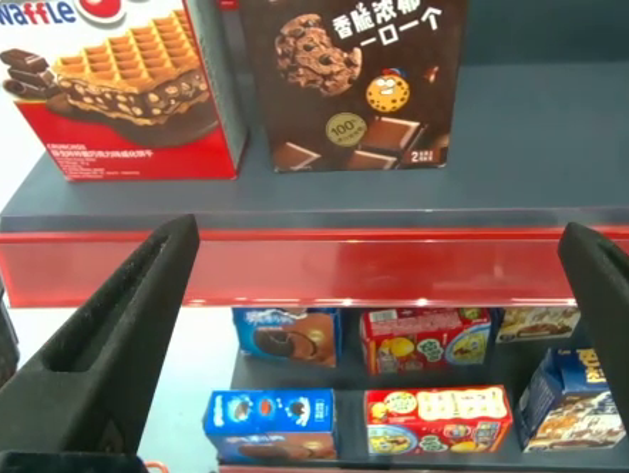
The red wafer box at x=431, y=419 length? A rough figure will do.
14 cm
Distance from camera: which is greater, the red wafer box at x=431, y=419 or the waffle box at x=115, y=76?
the red wafer box
